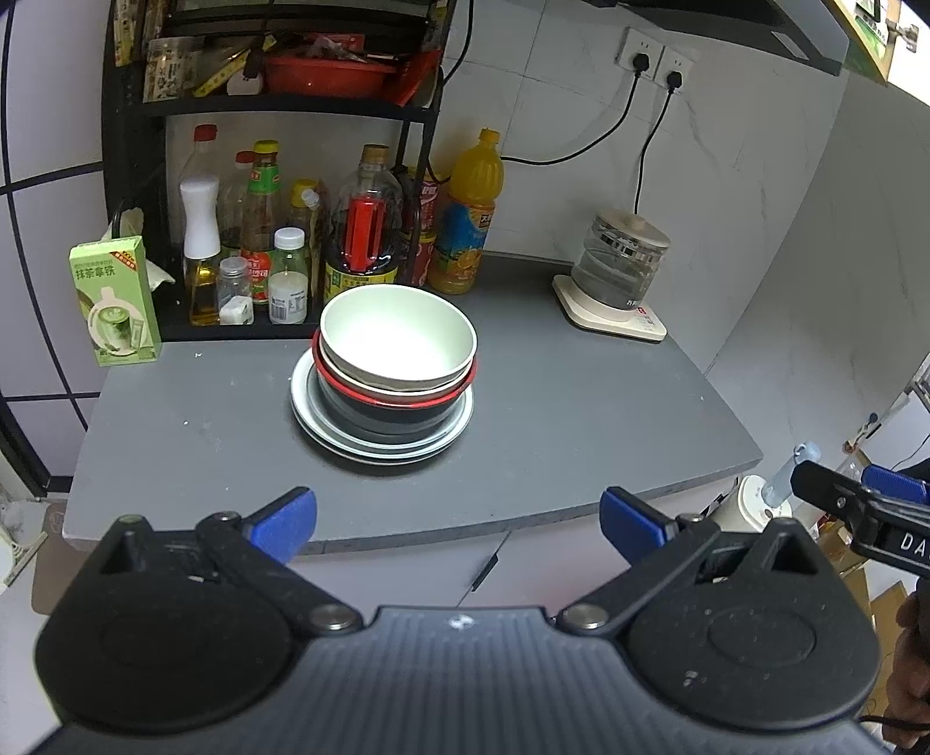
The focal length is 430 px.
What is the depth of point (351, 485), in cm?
42.5
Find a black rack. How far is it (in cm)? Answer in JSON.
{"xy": [272, 104], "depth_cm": 36.4}
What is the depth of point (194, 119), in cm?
46.1
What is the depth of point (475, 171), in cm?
60.7
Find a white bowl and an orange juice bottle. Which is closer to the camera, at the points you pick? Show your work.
White bowl: pixel (399, 334), depth ≈ 49.0 cm
Orange juice bottle: pixel (471, 214), depth ≈ 64.5 cm
Comparison: 49.0 < 64.5
Closer to the camera: white bowl
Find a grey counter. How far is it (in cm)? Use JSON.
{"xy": [581, 406], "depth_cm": 61.0}
